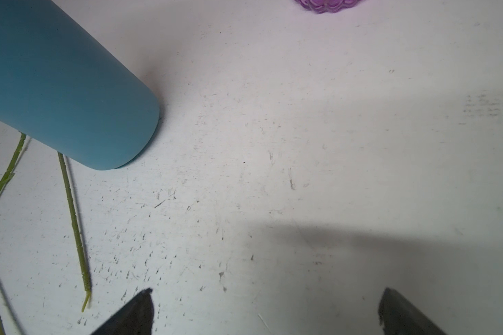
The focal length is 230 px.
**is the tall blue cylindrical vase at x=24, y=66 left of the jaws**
yes

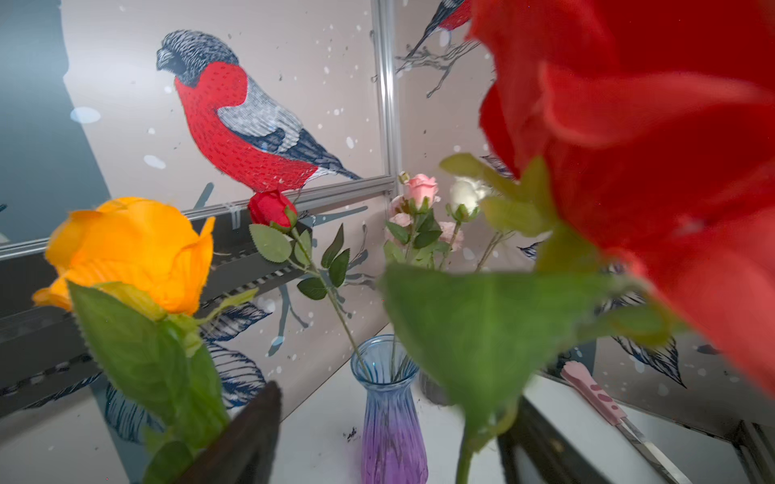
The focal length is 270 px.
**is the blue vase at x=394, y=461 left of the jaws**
no

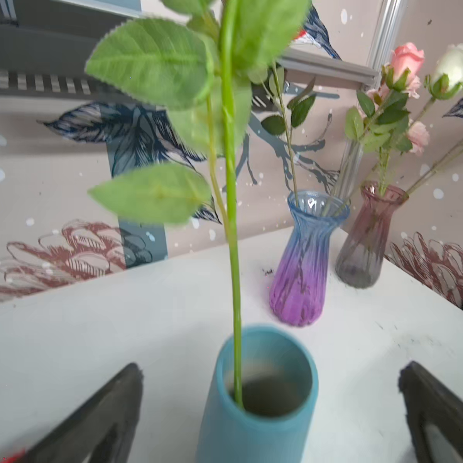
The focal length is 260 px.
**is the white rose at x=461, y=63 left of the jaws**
no

